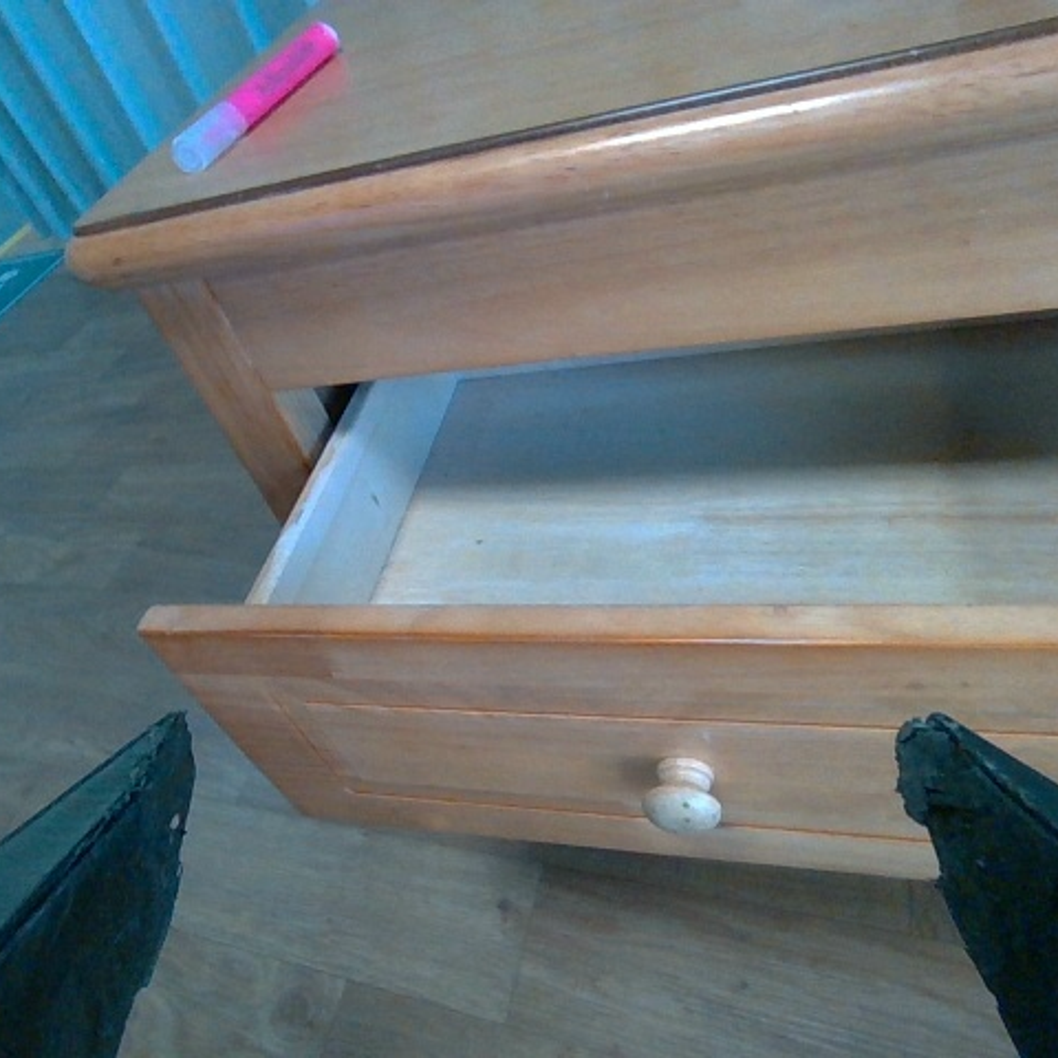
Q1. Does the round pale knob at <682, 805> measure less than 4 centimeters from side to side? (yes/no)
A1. yes

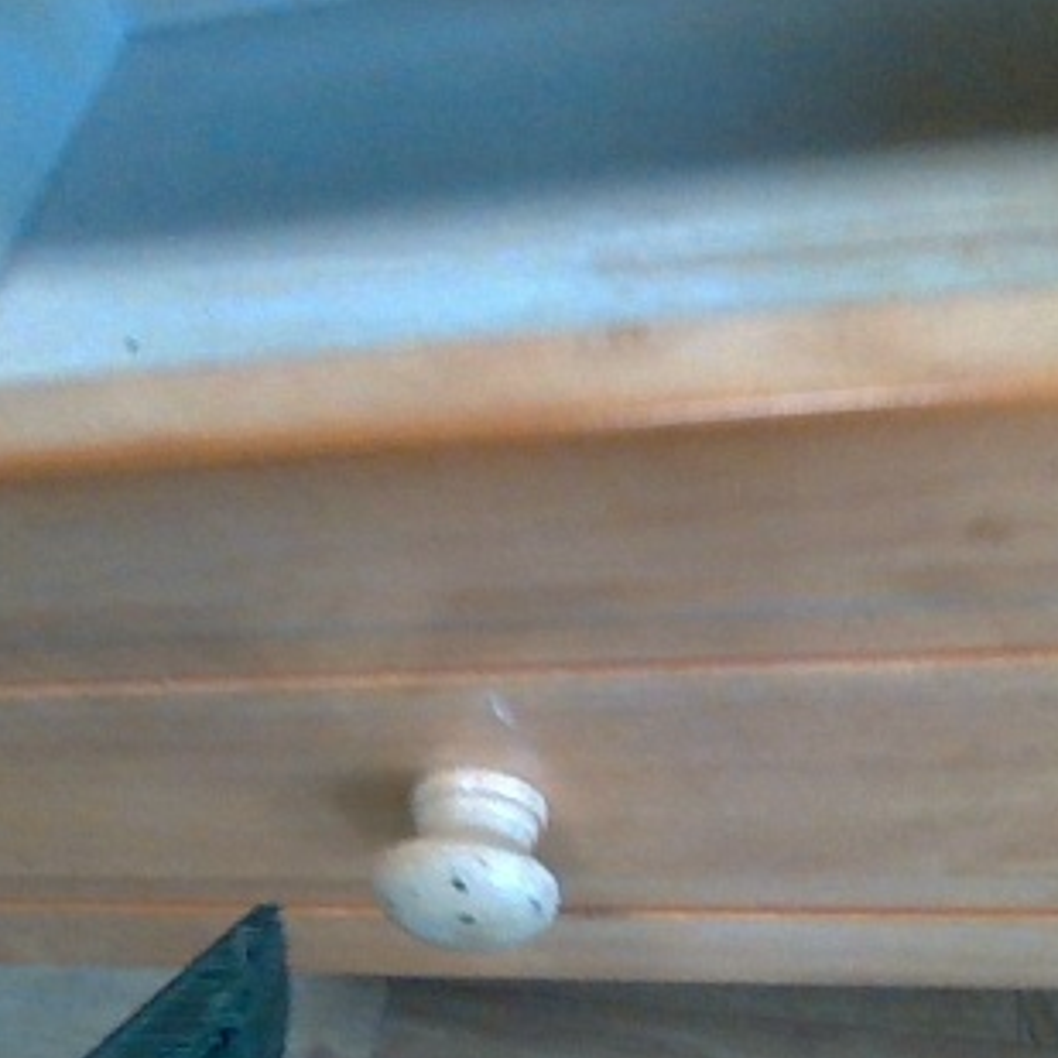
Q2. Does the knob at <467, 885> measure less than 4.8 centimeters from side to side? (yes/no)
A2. yes

